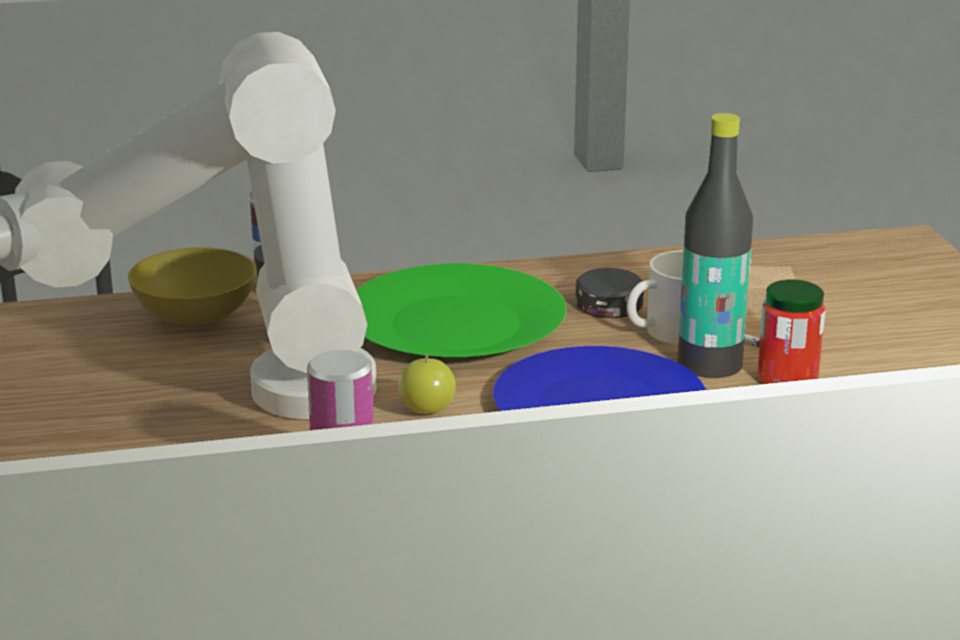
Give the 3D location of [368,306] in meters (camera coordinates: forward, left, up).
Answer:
(2.116, 0.137, 0.017)

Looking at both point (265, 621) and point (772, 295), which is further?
point (772, 295)

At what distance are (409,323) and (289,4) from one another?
4169 mm

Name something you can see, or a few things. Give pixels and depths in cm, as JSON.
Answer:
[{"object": "jar", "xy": [791, 332], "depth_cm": 190.5}, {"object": "bowl", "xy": [193, 281], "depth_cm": 217.5}]

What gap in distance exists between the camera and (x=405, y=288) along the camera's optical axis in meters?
2.171

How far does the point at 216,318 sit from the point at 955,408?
37.76 inches

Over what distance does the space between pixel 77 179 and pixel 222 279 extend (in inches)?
13.43

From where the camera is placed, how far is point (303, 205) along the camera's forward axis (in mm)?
1803

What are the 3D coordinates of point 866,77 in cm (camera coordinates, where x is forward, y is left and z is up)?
(529.5, -119.1, 74.7)

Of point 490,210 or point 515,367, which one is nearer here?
point 515,367

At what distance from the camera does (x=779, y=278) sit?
2.138m

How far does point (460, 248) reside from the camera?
407.6 centimetres

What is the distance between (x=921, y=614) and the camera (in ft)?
5.059

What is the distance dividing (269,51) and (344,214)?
8.272ft

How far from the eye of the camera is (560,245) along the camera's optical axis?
409.2 cm

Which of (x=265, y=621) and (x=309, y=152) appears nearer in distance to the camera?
(x=265, y=621)

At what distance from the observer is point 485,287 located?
2.180m

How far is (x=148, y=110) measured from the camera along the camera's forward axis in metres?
5.007
